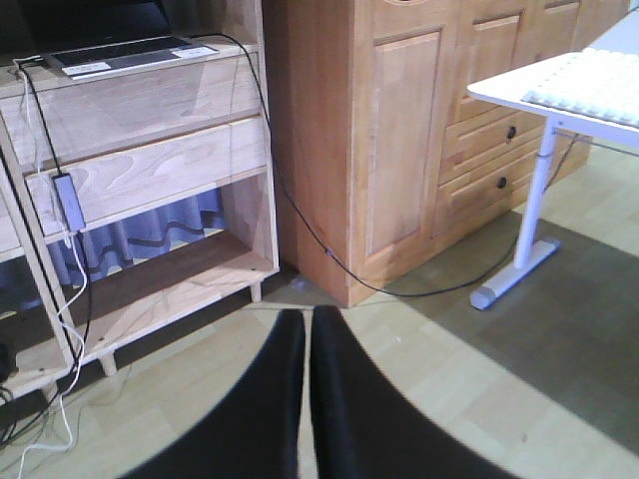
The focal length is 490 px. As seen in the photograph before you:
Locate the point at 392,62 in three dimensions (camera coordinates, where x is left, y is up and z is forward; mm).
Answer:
(-205, 383, 1204)

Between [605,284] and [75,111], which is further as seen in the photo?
[605,284]

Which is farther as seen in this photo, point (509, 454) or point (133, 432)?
point (133, 432)

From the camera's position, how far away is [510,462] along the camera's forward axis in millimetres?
1061

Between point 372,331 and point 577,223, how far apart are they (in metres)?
0.985

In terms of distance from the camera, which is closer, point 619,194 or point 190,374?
point 190,374

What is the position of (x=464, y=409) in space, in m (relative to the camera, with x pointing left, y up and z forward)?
(-0.370, -0.450, 1.180)

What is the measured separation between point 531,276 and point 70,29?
57.48 inches

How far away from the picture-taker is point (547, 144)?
1.384 meters

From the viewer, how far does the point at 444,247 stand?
1.751 metres

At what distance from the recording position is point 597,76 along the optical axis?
3.597ft

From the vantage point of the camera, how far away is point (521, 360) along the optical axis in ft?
4.280

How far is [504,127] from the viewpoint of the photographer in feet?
5.571

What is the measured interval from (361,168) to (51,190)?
0.718 m

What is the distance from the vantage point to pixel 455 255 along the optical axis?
1.703 meters

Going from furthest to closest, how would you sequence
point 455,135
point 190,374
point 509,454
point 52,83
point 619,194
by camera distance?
point 619,194 → point 455,135 → point 190,374 → point 509,454 → point 52,83

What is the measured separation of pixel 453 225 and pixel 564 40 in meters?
0.752

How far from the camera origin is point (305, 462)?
1.076m

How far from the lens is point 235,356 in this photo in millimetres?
1344

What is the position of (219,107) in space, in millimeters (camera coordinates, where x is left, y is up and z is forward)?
(209, 263, 1156)

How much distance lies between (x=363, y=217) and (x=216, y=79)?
0.542 metres

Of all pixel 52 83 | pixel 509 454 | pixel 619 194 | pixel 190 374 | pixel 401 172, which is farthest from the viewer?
pixel 619 194

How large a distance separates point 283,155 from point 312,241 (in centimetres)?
28.1
